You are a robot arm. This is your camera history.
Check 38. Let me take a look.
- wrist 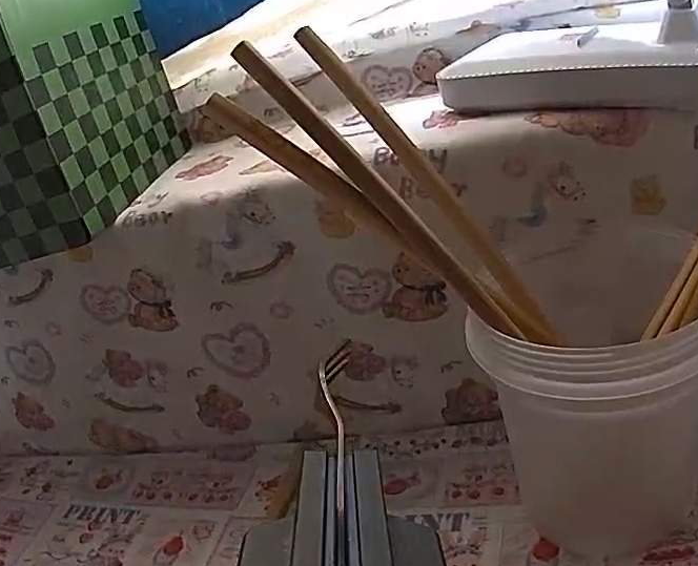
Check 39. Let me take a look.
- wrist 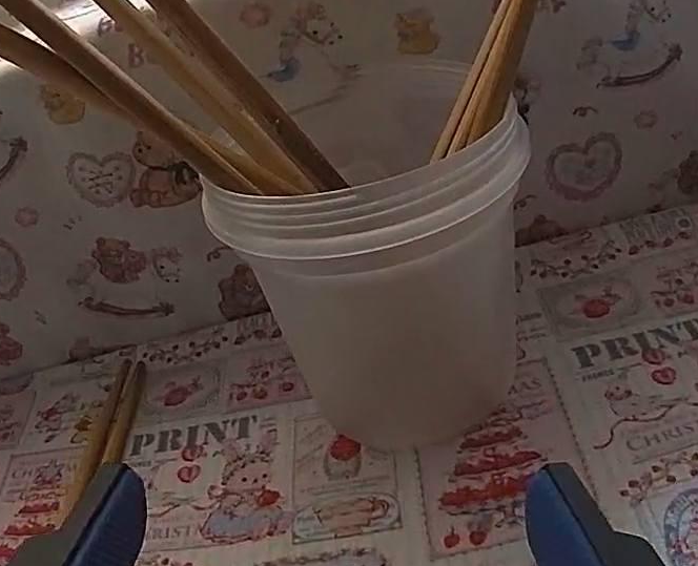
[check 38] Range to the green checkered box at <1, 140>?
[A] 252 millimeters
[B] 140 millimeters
[A]
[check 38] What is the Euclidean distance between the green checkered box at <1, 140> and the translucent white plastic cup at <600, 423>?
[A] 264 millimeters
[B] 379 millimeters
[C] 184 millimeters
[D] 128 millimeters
[A]
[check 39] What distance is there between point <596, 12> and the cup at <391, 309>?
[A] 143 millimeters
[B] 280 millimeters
[A]
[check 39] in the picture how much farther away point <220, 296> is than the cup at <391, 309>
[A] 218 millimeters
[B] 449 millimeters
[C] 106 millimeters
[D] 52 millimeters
[C]
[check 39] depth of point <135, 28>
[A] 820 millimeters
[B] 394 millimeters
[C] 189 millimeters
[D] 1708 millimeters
[C]
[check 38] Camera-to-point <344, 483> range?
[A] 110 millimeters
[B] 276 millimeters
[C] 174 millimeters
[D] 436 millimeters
[A]
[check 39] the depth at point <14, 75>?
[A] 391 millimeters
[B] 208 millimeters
[B]
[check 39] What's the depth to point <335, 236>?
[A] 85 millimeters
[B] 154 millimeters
[B]
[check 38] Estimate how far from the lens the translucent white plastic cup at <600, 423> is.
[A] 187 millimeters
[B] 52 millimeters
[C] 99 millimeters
[A]
